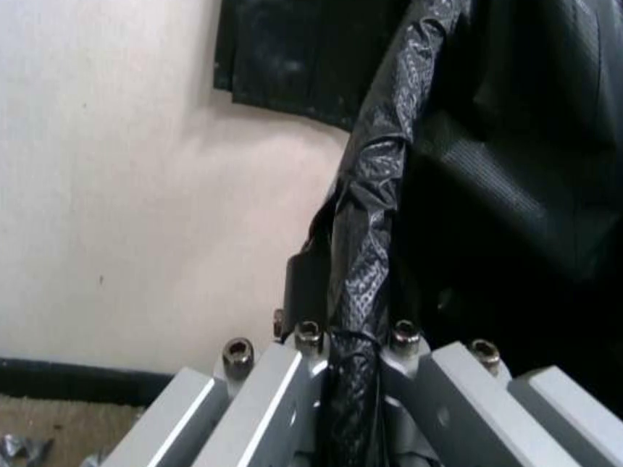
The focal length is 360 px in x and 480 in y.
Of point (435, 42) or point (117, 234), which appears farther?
point (117, 234)

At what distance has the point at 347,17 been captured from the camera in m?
0.32

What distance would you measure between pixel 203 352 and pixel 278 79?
311 millimetres

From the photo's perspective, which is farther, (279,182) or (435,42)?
(279,182)

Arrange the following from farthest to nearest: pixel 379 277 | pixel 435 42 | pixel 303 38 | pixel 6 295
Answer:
1. pixel 6 295
2. pixel 303 38
3. pixel 435 42
4. pixel 379 277

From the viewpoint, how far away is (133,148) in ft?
1.15

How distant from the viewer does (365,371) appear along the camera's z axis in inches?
3.96

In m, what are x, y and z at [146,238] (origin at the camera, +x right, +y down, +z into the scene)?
(-0.188, 0.005, 0.399)

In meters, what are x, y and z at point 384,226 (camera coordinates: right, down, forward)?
(0.023, -0.001, 0.113)

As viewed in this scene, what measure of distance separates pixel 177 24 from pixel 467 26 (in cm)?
26.2

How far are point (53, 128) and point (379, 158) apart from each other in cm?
34.3

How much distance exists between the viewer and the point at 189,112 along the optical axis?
13.70 inches

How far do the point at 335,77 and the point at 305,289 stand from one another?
25.4cm

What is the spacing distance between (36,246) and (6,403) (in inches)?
7.39

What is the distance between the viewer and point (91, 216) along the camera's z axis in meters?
0.37

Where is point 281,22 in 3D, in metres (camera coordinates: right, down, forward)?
(-0.027, -0.140, 0.313)

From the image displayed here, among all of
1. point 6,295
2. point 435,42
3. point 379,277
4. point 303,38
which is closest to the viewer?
point 379,277

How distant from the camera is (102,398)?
48.2 centimetres

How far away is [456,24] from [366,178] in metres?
0.06

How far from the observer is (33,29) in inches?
11.45

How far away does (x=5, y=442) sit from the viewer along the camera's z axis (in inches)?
16.08

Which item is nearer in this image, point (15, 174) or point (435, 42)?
point (435, 42)

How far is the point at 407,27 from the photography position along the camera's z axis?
0.446 feet
